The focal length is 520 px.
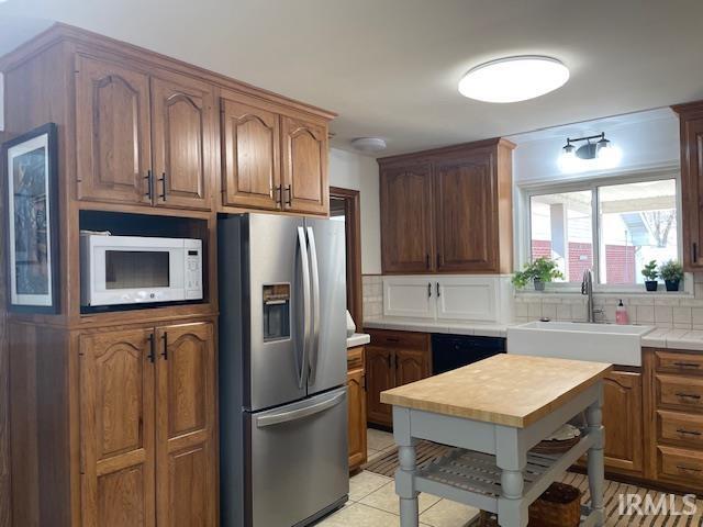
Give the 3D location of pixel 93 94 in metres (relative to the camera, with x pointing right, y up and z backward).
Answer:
(-1.03, 0.68, -2.06)

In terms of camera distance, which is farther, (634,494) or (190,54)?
(634,494)

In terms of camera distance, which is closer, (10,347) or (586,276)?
(10,347)

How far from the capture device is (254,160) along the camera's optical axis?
2.72m

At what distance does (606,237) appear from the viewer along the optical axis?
395 centimetres

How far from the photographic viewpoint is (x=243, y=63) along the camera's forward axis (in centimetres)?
240

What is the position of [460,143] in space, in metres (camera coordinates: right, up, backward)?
(0.87, 0.96, -4.11)

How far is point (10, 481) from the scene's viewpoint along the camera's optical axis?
2.39 meters

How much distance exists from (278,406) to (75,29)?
1.84m

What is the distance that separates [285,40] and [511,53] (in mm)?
1043

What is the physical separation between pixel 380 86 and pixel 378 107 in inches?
14.5

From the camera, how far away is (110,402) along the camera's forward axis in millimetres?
2078

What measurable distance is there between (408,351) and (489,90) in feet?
7.11

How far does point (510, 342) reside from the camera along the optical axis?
3611 millimetres

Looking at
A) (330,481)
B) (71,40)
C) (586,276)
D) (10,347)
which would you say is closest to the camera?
(71,40)

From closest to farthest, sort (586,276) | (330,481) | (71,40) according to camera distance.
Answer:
(71,40) < (330,481) < (586,276)

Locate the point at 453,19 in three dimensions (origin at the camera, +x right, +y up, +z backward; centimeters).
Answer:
(40, 96, -203)

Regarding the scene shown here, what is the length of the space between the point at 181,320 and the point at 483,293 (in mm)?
2570

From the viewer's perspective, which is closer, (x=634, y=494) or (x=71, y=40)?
(x=71, y=40)

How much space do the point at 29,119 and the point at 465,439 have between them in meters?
2.20

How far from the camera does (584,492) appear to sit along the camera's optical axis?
10.1 feet

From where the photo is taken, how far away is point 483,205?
13.3 feet

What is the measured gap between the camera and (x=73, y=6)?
1.83m
